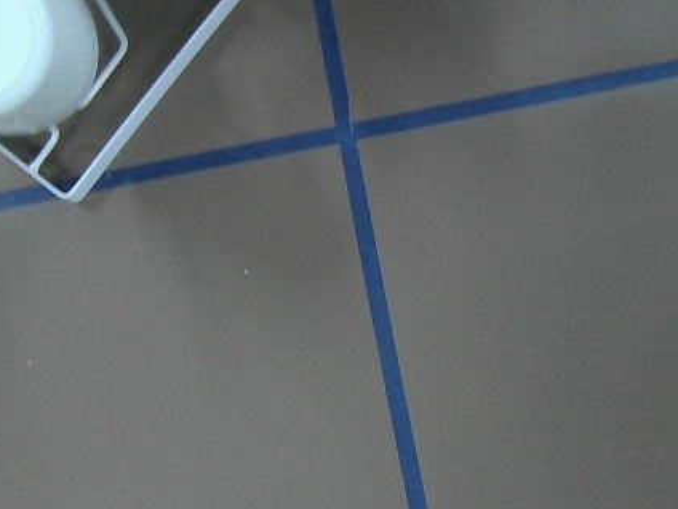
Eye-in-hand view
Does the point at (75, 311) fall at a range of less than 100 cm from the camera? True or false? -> true
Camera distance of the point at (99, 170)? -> about 41.9 cm
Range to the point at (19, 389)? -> about 41.3 cm
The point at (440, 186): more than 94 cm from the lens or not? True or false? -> false
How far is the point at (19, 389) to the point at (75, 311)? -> about 5.3 cm
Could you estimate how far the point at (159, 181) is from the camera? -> about 42.0 cm
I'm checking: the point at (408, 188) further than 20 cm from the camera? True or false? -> true
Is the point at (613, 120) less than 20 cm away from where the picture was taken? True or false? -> false
